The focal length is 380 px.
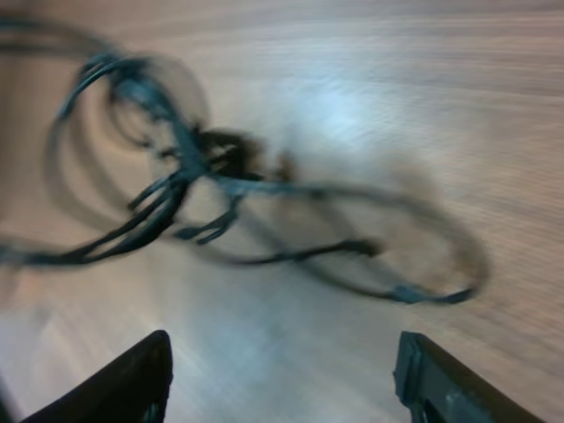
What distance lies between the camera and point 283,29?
28.9 centimetres

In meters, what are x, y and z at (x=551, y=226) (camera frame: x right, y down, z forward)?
(0.128, 0.007, 0.177)

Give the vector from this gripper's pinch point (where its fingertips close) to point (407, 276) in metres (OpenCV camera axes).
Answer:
(0.070, 0.003, 0.122)

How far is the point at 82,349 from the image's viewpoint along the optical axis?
0.438m

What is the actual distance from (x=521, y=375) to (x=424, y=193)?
102 millimetres

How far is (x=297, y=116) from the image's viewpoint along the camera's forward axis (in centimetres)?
27.4

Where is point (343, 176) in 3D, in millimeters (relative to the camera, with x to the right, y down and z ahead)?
(40, -23, 247)

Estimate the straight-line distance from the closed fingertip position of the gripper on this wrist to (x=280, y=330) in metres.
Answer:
0.182

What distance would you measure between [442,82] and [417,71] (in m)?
0.017

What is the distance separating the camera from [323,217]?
25.5 centimetres

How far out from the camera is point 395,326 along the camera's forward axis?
21.9 cm

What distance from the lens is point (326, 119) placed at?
0.259m

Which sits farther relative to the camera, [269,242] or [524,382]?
[269,242]

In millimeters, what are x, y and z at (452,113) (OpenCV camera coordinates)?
(95, -54, 208)

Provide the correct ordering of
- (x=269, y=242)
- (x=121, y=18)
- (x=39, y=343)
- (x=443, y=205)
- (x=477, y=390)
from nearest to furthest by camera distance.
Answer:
(x=477, y=390) → (x=443, y=205) → (x=269, y=242) → (x=121, y=18) → (x=39, y=343)

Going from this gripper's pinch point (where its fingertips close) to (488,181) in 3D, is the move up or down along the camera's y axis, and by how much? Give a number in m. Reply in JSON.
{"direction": "up", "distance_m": 0.050}

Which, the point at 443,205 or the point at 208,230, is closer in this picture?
the point at 443,205

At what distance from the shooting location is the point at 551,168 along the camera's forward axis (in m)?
0.179

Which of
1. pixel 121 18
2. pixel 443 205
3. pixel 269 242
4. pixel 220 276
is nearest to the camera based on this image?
pixel 443 205

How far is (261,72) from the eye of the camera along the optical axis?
299 millimetres

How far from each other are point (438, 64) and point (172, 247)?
0.856 ft

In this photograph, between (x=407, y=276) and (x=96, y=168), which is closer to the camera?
(x=407, y=276)

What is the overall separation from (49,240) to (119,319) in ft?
0.647

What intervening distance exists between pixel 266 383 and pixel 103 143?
326 millimetres

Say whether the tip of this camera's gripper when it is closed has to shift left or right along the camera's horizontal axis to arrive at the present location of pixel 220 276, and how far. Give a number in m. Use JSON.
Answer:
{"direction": "left", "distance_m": 0.051}

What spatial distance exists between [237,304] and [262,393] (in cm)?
6.6

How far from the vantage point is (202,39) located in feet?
1.141
